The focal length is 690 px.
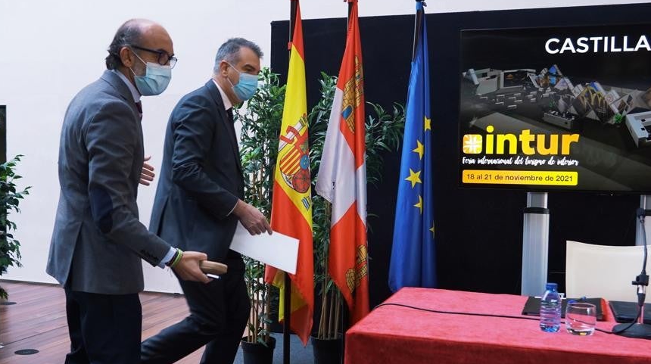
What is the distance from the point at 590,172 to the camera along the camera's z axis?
3.39 m

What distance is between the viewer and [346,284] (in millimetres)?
3523

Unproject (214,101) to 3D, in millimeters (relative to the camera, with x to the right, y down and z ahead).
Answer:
(-439, -319, 2806)

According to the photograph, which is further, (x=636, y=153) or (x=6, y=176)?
(x=6, y=176)

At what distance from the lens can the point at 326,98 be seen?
383cm

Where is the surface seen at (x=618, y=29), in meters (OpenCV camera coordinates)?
(1.43, -0.75, 3.31)

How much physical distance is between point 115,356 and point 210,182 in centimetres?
79

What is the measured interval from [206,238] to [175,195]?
0.23m

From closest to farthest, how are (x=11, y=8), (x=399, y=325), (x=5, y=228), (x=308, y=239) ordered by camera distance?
(x=399, y=325), (x=308, y=239), (x=5, y=228), (x=11, y=8)

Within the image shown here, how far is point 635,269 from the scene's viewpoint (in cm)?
278

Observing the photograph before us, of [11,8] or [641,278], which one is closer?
[641,278]

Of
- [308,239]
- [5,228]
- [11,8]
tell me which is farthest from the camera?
[11,8]

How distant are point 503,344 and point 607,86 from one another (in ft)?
6.82

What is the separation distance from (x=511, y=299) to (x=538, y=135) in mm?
1380

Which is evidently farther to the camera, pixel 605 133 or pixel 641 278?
pixel 605 133

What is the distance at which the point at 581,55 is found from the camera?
3.36m

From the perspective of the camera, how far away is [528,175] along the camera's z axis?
3477 millimetres

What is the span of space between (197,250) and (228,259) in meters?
0.16

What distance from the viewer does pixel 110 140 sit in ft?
6.70

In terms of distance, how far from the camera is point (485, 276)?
4199 mm

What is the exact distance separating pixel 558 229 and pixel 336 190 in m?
1.46

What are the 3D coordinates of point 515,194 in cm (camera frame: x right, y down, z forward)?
(116, 7, 413)

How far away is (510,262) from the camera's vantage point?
13.6ft
